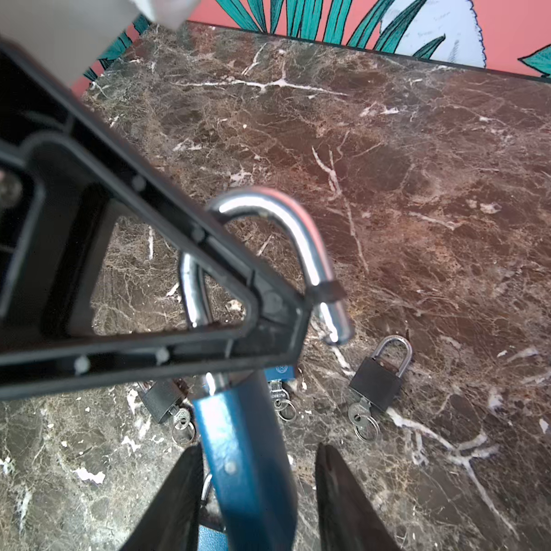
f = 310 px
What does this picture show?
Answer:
It shows a close-up of an open blue padlock by a black gripper part, with more padlocks and keys on a brown marbled surface below.
Suppose you drive the end effector forward by 20 cm. Would you still come up short of the key at x=357, y=414? Format: JSON
Answer:
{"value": false}
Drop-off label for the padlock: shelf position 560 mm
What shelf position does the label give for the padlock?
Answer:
The label gives a shelf position of 560 mm.
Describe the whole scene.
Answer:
A blue padlock with an open metal shackle is close to the camera, partly behind a black frame-like part. Below it, black and blue padlocks with keys lie on a brown marbled surface. A pink backdrop with green leaf shapes runs along the top.
What is the depth value of the blue padlock at x=244, y=448? [cm] Round it. Format: JSON
Answer:
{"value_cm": 8}
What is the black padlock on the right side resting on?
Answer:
It is resting on a brown marbled surface with white veins.
